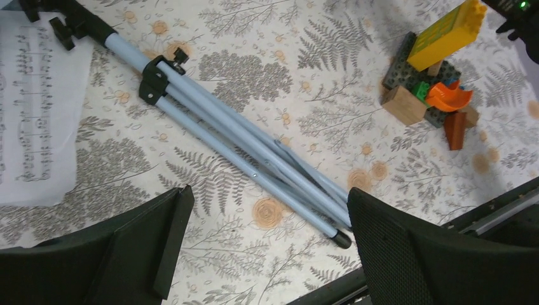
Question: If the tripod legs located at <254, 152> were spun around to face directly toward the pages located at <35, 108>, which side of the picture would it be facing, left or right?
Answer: Left

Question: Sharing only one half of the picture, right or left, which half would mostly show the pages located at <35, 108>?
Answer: Left

